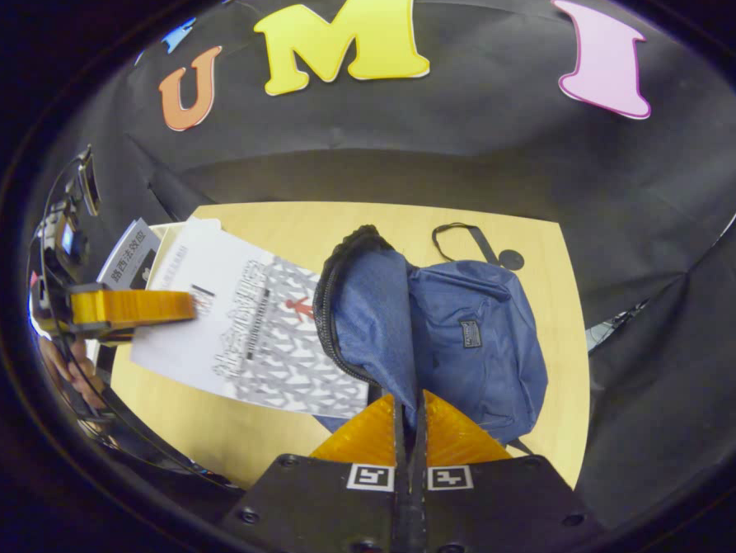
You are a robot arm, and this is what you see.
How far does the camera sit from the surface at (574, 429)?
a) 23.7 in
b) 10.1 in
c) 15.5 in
b
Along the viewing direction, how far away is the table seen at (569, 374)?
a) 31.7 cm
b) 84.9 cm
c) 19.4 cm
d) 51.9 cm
a
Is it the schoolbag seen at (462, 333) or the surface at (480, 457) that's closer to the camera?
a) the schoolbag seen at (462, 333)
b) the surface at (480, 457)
b
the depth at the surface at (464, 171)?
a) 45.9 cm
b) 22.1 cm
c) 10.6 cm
a
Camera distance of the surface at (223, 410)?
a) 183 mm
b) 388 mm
b
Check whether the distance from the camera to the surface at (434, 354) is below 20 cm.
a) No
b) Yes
a
